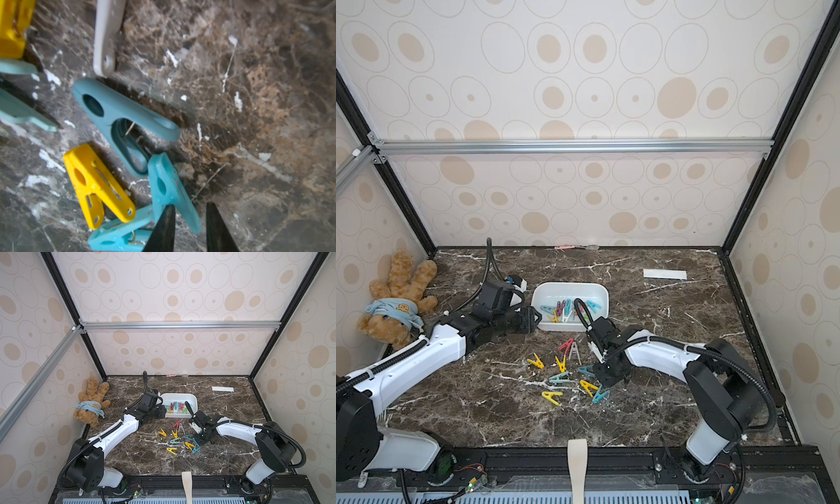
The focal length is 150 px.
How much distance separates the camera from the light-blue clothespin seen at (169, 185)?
86 mm
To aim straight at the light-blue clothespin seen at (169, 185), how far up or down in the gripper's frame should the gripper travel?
21 mm up
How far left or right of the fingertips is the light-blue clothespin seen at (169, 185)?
13 mm to the left
